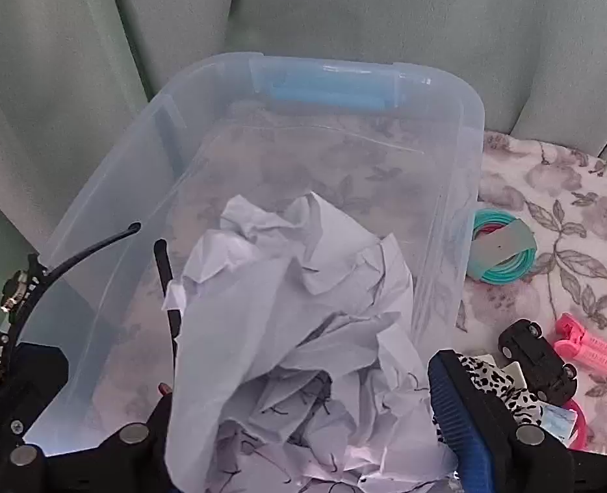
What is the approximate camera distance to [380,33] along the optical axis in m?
0.309

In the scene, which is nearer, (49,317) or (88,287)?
(49,317)

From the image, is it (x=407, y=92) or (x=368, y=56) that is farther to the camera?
(x=368, y=56)

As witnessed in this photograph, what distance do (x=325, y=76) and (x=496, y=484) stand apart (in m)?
0.240

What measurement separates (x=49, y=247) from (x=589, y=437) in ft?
1.279

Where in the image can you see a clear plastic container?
(467, 131)

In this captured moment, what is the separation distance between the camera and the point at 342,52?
1.121ft

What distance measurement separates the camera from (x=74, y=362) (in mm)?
210

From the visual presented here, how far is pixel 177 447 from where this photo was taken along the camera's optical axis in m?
0.069

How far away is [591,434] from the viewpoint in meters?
0.221

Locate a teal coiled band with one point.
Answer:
[502,247]

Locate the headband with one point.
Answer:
(51, 276)

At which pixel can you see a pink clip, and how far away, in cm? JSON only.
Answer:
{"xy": [604, 358], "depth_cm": 23.3}

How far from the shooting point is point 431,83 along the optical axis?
21.1 cm

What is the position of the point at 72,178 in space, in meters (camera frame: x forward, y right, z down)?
(0.326, -0.217, -0.063)

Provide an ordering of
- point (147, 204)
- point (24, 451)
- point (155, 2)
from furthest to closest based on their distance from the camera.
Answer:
point (155, 2) > point (147, 204) > point (24, 451)

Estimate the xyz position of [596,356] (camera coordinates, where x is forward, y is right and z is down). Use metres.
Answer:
(0.237, 0.223, 0.085)

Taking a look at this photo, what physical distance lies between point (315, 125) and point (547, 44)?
0.214 meters

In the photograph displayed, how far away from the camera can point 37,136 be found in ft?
0.891

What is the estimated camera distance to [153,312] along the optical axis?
346 mm

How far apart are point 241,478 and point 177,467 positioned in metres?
0.020

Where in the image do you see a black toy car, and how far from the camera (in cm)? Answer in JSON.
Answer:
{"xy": [539, 358], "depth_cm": 24.4}
